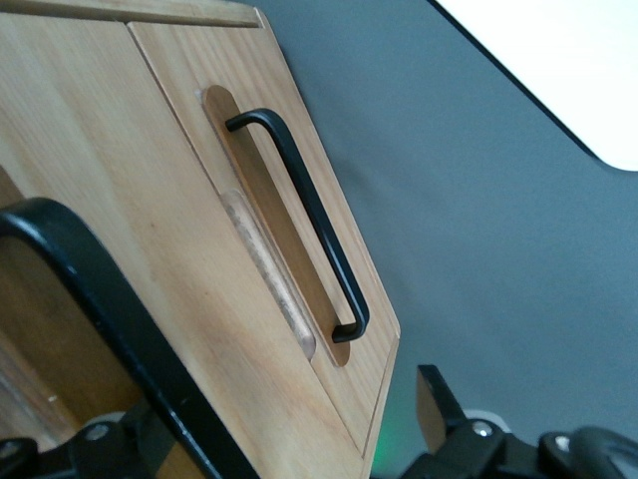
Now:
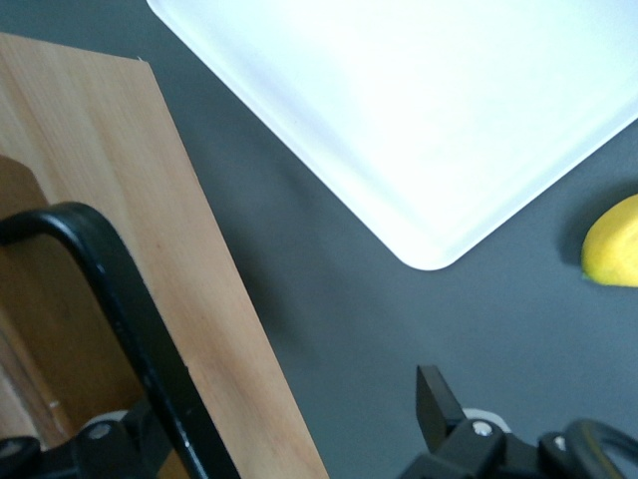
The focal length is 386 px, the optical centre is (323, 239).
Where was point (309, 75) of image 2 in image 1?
out of view
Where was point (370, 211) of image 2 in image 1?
[562, 99]
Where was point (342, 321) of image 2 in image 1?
[501, 244]
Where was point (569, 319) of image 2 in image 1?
out of view
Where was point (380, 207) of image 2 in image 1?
[577, 92]
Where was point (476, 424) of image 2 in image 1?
on the gripper
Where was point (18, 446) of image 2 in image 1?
on the gripper
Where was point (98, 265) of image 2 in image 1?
on the gripper
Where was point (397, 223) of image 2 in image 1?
[598, 112]
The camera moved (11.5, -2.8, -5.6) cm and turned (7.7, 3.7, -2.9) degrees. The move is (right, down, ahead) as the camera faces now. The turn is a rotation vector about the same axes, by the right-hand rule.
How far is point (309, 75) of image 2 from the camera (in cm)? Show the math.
In image 1: out of view, so can't triangulate
Estimated depth ≈ 33.0 cm
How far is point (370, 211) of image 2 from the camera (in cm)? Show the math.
In image 1: (562, 99)
Lens distortion: small
With the camera's turn undone = (562, 99) rotated by (-7.7, -3.7, 2.9) degrees = (526, 170)
Parallax in x = 526 − 370 = 156 px
Pixels from centre = 526 − 323 = 203 px
Depth = (focal length × move right − pixels from centre × move ahead) ÷ parallax = (386 × 11.5 − 203 × (-5.6)) ÷ 156 = (4439 − (-1136.8)) ÷ 156 = 5575.8 ÷ 156 = 35.7 cm
